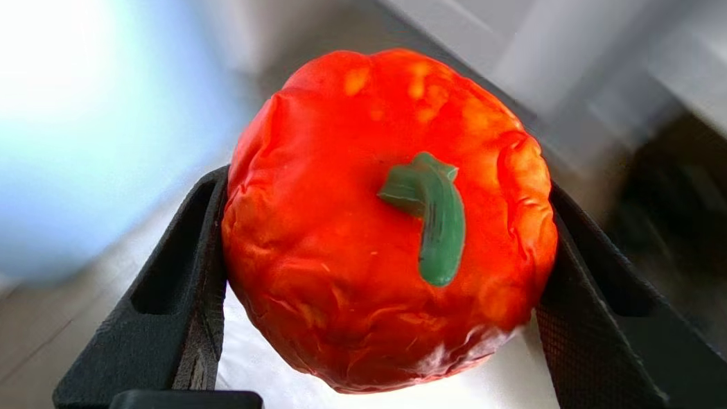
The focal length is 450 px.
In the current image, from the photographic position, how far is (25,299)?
961 mm

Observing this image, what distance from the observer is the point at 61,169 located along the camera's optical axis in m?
0.687

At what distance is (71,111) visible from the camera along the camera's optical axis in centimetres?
62.3

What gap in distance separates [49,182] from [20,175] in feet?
0.178

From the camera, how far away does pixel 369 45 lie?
111.9cm

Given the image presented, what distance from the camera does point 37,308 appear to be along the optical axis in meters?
0.968

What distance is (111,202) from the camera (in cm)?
85.2

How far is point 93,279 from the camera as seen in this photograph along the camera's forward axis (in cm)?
99.6

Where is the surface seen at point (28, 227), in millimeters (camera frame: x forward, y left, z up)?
(727, 569, -40)

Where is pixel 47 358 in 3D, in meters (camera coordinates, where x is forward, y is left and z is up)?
(0.947, 0.695, -0.340)

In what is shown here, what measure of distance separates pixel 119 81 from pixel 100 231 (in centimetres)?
37.7

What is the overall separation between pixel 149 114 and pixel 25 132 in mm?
205

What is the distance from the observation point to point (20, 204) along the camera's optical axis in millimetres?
674

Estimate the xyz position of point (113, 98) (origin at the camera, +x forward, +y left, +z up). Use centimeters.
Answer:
(67.1, 38.9, 16.5)

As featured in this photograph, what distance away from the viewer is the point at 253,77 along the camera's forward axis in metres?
0.978

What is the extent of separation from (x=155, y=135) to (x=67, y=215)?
8.41 inches
